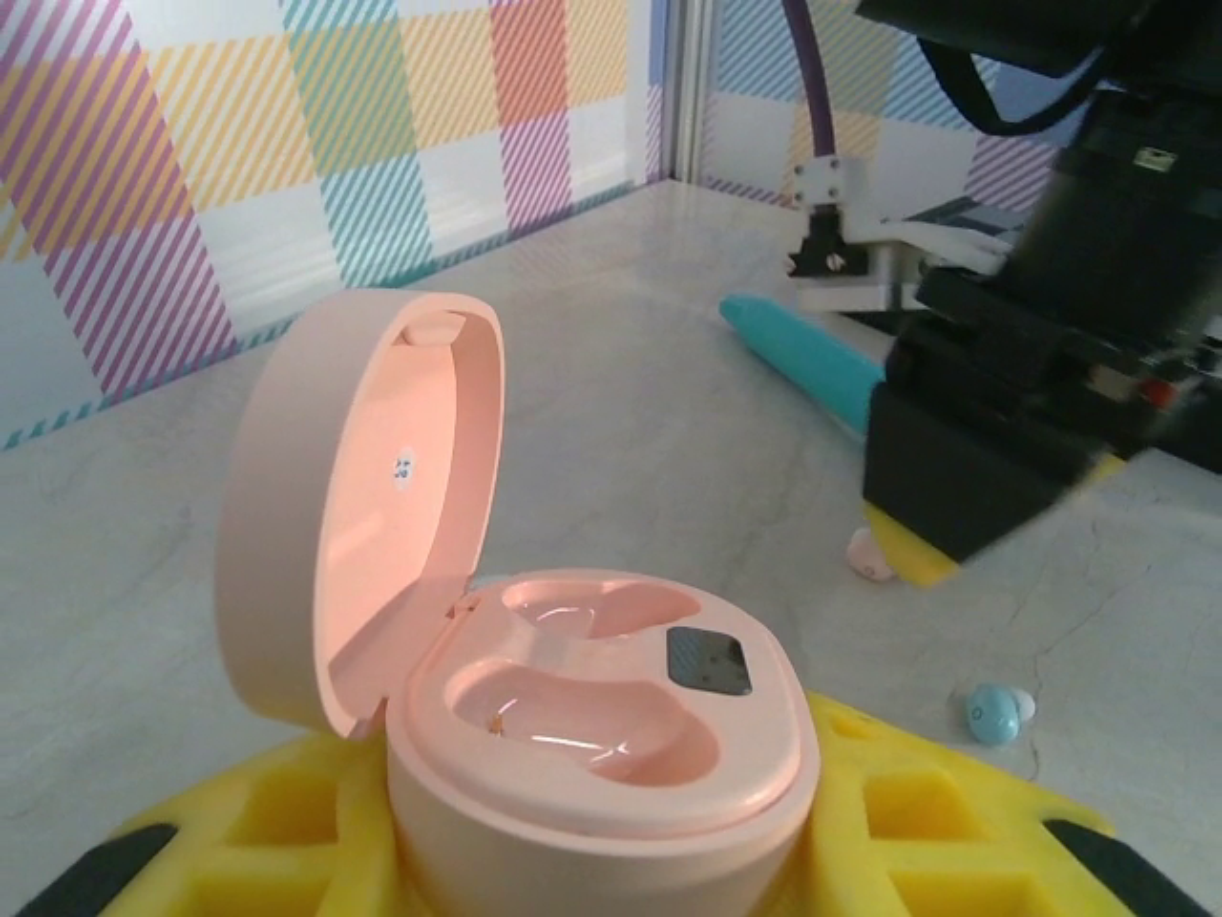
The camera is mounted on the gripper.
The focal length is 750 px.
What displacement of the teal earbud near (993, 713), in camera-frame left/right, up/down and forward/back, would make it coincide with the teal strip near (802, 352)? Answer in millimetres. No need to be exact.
Left by 20 mm / up by 149 mm / forward by 173 mm
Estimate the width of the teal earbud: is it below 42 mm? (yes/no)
Yes
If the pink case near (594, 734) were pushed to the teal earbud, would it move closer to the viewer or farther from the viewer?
Farther
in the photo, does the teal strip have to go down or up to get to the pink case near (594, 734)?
Down
